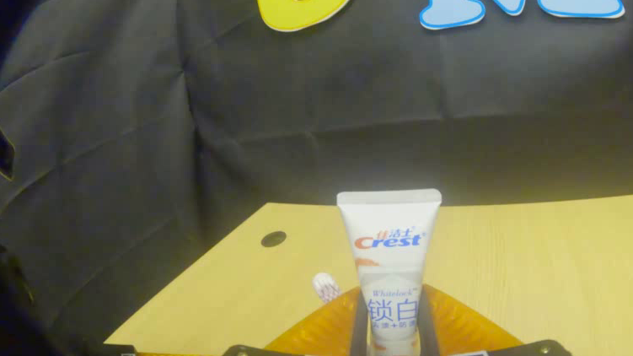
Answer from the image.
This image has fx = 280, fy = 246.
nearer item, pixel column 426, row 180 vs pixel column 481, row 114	pixel column 481, row 114
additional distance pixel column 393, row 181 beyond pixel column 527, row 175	190 millimetres
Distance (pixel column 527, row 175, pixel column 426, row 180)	206 millimetres
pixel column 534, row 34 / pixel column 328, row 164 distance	539 millimetres
